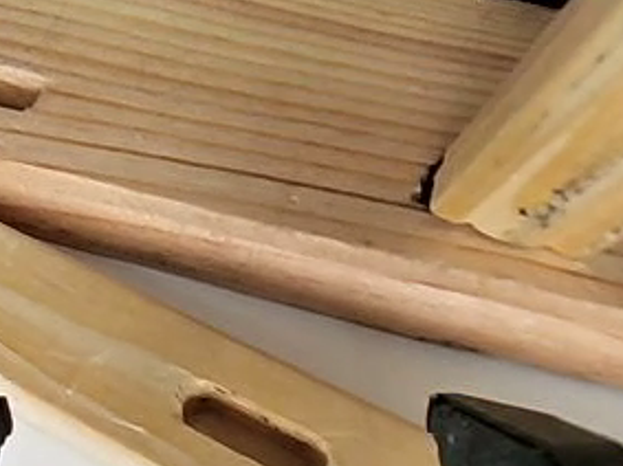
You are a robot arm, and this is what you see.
The camera sees the spot at (x=16, y=93) at a depth of 0.19 meters.
Taking depth into account, the slotted leg @ (x=223, y=440) and the spot at (x=304, y=89) are 0.11 meters apart.
Of the spot at (x=322, y=170) and the slotted leg @ (x=223, y=440), the more distant from the viewpoint is the spot at (x=322, y=170).
Along the camera's viewing axis, the spot at (x=311, y=130) is 0.19 meters out.
As far as I can tell, the spot at (x=384, y=31) is 0.22 meters from the camera.
The z-distance from the camera to the spot at (x=445, y=403) is 0.10 meters.
